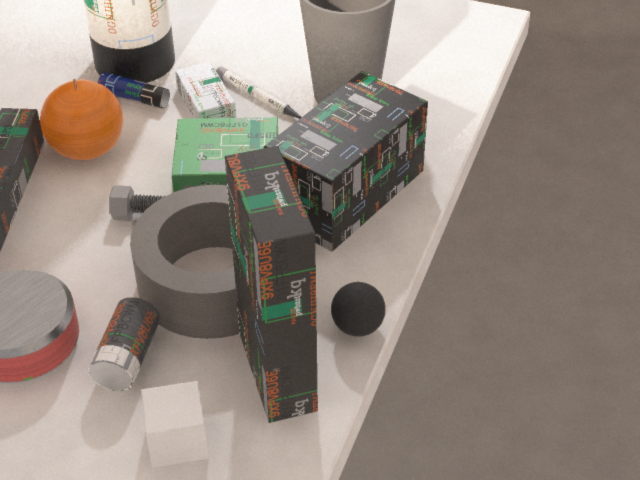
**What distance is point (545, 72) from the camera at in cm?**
roughly 250.3 centimetres

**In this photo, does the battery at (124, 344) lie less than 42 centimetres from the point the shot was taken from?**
no

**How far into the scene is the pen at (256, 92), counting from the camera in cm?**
roughly 105.5 centimetres

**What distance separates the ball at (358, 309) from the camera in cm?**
roughly 82.7 centimetres

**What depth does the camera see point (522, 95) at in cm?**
roughly 244.5 centimetres

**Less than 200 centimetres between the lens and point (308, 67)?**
yes

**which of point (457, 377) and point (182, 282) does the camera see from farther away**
point (457, 377)

